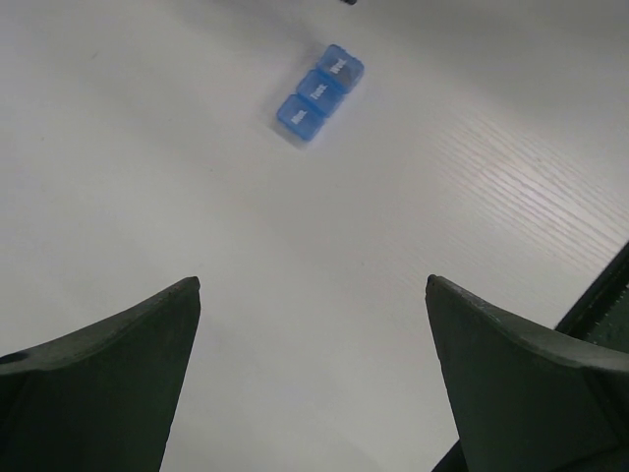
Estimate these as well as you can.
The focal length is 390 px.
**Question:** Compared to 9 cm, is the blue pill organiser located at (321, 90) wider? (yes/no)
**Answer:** no

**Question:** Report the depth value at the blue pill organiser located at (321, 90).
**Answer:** Looks like 34.5 cm.

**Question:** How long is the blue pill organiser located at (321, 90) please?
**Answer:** Estimated 8.5 cm.

